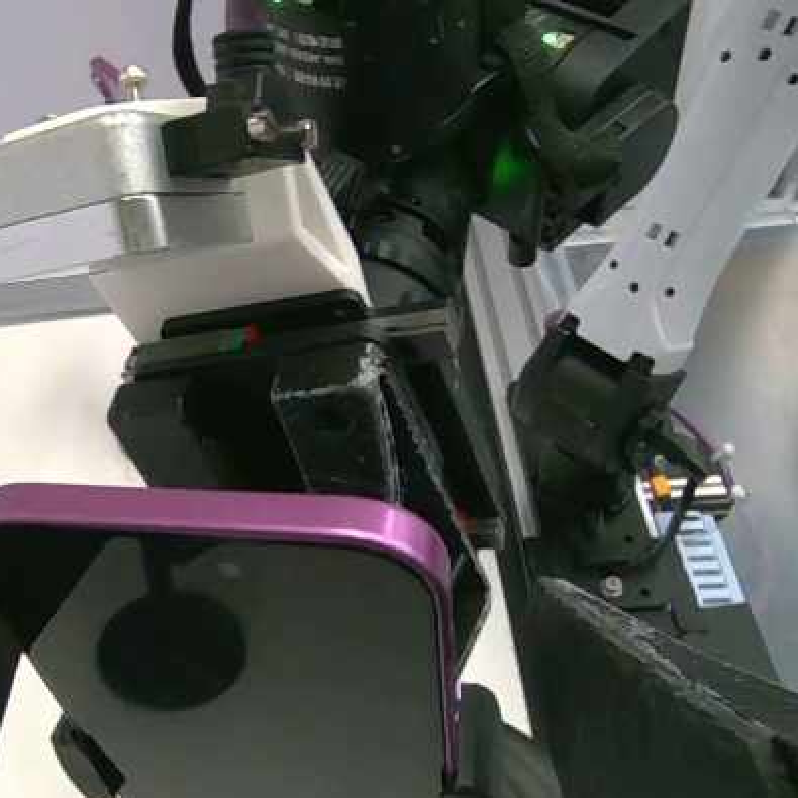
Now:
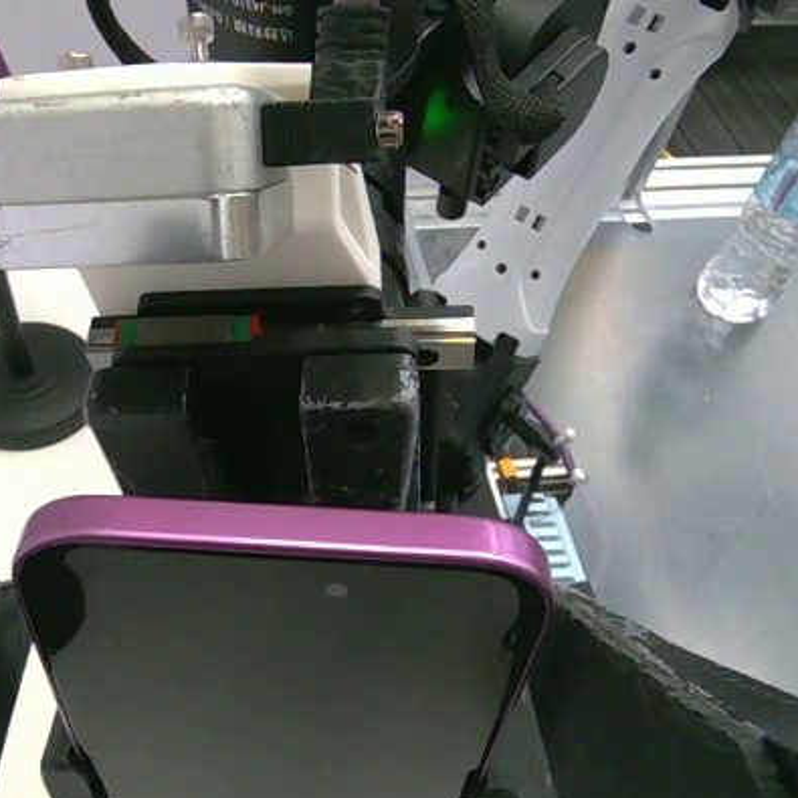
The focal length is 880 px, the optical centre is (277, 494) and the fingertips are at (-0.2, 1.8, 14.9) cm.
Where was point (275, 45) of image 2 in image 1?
[327, 91]
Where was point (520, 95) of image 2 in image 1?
[577, 143]
